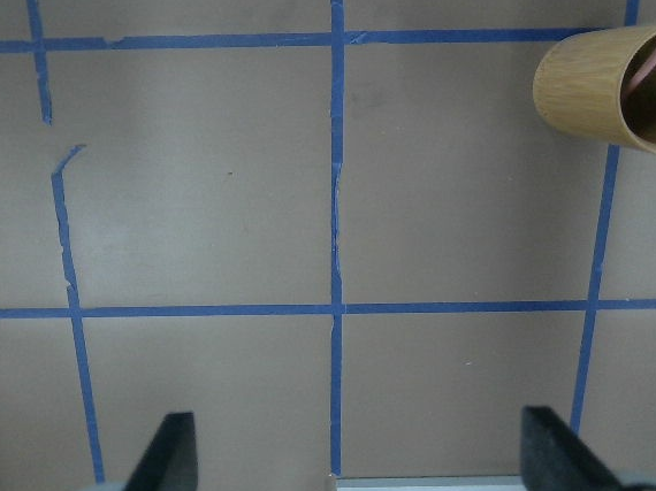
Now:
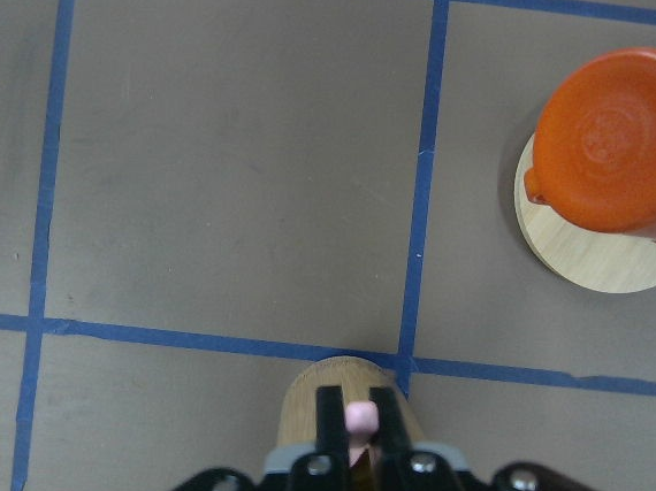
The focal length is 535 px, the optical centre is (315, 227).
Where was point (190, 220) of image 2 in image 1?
out of view
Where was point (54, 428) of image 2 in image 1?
[360, 119]
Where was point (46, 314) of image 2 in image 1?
[346, 28]
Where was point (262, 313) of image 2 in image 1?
[517, 6]
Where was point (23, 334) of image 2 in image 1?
[329, 47]
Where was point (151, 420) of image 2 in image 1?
[433, 104]
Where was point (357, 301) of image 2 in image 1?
out of view
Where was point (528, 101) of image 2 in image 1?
out of view
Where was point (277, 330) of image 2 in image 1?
[529, 19]
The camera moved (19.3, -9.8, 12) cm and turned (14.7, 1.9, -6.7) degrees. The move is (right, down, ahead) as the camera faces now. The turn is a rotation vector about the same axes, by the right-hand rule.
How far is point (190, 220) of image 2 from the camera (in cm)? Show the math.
Same point in image 1: out of view, so can't triangulate
Estimated depth ≈ 33.9 cm
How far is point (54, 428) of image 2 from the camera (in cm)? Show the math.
Same point in image 1: (360, 119)
Lens distortion: small
Corrected for the turn = (360, 119) rotated by (-14.7, -1.9, 6.7) degrees = (346, 262)
Parallax in x = 346 - 54 = 292 px
Pixels from centre = 346 - 315 = 31 px
Depth = (focal length · move right - pixels from centre · move ahead) / parallax = (535 · 19.3 - 31 · 12) / 292 = (10325.5 - 372) / 292 = 9953.5 / 292 = 34.1 cm
